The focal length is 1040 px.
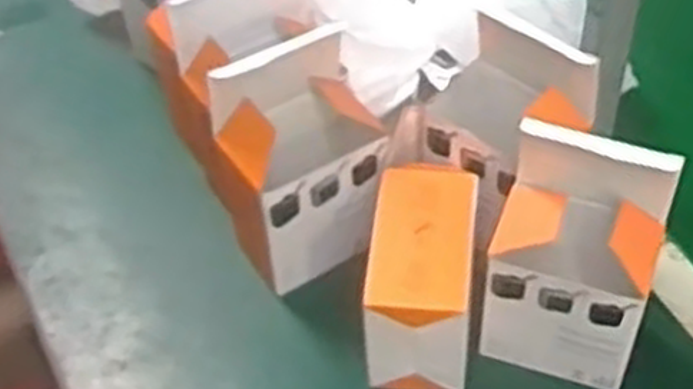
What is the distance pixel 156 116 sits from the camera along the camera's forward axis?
854 millimetres

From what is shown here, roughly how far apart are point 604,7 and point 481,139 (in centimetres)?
11.4

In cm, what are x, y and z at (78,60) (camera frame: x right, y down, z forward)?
(-22.2, -11.0, 89.5)

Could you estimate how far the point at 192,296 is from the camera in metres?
0.73

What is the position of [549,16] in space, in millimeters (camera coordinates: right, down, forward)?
(142, -125, 734)

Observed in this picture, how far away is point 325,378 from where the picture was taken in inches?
26.82

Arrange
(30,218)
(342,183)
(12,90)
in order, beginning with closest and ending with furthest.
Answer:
1. (342,183)
2. (30,218)
3. (12,90)

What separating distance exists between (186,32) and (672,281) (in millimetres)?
369

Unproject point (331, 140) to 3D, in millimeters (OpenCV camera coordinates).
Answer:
(-10, -36, 721)

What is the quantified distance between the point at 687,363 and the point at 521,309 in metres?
0.13

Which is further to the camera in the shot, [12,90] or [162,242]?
[12,90]

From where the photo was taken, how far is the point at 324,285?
0.72 metres

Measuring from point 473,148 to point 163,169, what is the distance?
258 millimetres

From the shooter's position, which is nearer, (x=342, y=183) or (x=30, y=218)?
(x=342, y=183)

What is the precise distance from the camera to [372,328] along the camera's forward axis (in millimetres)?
638

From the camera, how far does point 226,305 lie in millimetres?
726

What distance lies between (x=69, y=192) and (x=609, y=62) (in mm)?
398

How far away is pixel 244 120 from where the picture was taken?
0.66 meters

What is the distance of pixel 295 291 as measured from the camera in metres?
0.72

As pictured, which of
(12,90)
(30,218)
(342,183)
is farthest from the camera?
(12,90)

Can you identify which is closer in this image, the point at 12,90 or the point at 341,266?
the point at 341,266

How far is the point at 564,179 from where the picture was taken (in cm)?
61.4

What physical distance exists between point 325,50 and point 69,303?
244mm
